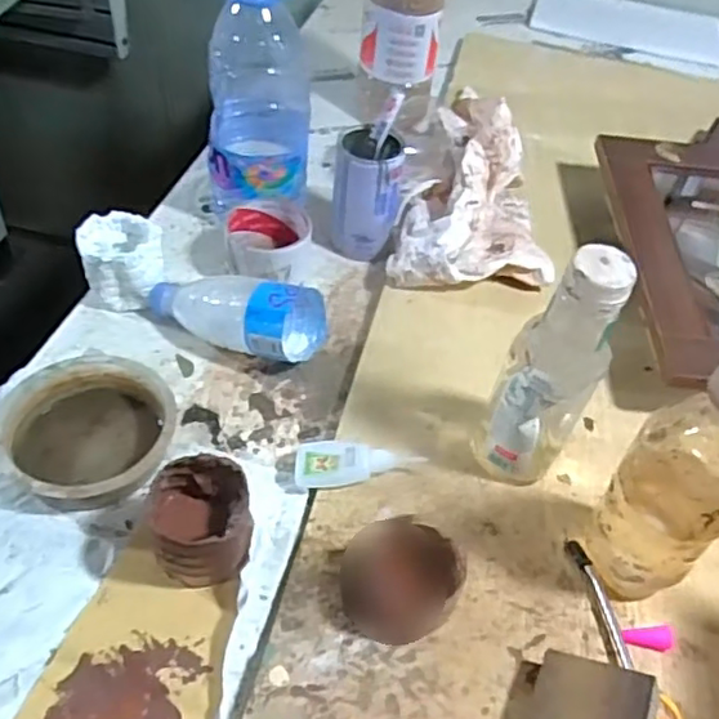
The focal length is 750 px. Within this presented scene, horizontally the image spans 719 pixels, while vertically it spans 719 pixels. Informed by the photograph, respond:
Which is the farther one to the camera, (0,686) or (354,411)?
(354,411)

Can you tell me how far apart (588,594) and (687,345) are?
239 millimetres

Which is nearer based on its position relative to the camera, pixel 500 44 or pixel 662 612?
pixel 662 612

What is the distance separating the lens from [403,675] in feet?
1.560

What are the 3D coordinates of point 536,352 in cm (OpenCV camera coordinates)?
(11.9, -0.5, 50.3)

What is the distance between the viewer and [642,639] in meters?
0.506

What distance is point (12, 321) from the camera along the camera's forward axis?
5.438 feet

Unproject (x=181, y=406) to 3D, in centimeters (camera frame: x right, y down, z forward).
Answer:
(-14.8, 3.9, 62.5)

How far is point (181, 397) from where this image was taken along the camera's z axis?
632 millimetres

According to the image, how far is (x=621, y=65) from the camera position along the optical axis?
1.123 m

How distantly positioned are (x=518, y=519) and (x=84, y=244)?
443mm

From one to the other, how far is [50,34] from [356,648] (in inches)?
52.74

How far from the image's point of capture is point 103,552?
525 millimetres

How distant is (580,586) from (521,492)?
8.1cm

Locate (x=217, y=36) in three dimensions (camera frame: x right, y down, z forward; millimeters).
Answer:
(-123, -280, 651)

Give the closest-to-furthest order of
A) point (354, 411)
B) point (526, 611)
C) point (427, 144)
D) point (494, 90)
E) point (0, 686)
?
point (0, 686) → point (526, 611) → point (354, 411) → point (427, 144) → point (494, 90)

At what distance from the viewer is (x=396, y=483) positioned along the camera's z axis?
568mm

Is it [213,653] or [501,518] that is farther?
[501,518]

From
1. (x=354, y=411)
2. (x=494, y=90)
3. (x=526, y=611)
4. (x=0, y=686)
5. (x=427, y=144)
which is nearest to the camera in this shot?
(x=0, y=686)

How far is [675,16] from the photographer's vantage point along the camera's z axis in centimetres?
120.8

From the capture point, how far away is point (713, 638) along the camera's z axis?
0.512 meters

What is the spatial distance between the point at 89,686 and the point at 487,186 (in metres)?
0.586

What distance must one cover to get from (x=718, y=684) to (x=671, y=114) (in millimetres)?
813
